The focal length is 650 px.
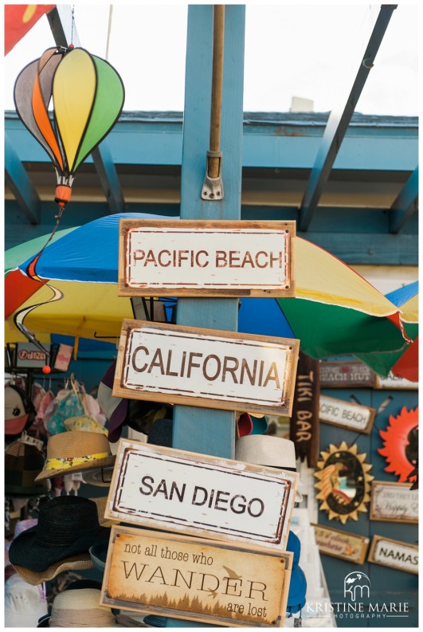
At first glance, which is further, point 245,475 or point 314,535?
point 314,535

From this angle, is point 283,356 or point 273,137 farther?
point 273,137

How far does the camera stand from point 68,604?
231 cm

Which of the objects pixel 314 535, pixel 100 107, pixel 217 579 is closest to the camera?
pixel 217 579

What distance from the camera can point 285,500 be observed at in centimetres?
181

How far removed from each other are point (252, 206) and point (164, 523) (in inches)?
156

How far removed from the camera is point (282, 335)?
3.87 meters

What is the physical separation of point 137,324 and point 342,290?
1052 millimetres

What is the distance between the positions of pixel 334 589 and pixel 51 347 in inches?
110

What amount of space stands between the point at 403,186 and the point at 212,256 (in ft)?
12.4

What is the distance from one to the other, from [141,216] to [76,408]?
225 centimetres

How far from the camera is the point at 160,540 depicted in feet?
5.86

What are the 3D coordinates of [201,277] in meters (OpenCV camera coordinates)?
(-0.03, -0.11, 1.92)

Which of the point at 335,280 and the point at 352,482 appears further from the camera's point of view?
the point at 352,482

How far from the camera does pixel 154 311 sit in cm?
293

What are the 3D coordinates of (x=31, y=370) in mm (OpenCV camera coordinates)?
(-1265, 380, 4531)

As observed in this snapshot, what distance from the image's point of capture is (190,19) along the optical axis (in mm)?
2129

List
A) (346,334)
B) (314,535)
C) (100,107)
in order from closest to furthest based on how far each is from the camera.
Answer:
1. (100,107)
2. (346,334)
3. (314,535)

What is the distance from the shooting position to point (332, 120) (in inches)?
161

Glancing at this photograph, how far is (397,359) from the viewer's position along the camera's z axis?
3939 mm

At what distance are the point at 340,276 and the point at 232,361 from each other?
1058 mm

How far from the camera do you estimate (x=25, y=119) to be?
2479 millimetres

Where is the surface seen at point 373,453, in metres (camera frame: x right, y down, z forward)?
(1.27, 1.07, 5.05)
